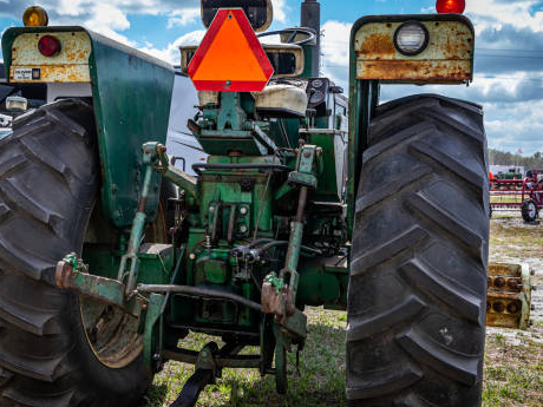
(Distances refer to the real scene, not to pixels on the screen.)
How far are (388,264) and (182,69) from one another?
225cm

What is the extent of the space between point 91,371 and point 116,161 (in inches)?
41.3

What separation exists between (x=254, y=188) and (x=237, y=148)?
221 millimetres

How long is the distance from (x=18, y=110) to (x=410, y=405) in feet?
20.2

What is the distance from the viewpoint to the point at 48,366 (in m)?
2.57

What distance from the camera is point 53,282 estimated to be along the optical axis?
8.38ft

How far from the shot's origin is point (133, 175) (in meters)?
3.24

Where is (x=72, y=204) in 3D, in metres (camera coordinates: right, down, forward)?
(-0.93, 0.01, 2.74)

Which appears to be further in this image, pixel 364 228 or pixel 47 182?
pixel 47 182

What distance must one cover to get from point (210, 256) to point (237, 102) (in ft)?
2.58

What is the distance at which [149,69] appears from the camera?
3.44m

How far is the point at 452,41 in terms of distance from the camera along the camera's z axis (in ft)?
8.13

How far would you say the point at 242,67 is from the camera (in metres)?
2.85

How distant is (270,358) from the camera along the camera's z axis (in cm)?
280

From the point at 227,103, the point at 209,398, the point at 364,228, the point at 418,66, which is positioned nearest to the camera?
the point at 364,228

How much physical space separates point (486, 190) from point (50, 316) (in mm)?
1863

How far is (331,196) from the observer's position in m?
3.82

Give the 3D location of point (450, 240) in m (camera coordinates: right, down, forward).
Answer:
(0.60, 0.12, 2.02)

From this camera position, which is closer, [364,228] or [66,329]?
[364,228]

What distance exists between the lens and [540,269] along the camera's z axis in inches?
380

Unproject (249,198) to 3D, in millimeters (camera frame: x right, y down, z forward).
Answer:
(-111, -24, 2996)

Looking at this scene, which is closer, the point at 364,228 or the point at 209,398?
the point at 364,228

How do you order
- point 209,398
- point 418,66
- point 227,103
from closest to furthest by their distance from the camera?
point 418,66
point 227,103
point 209,398
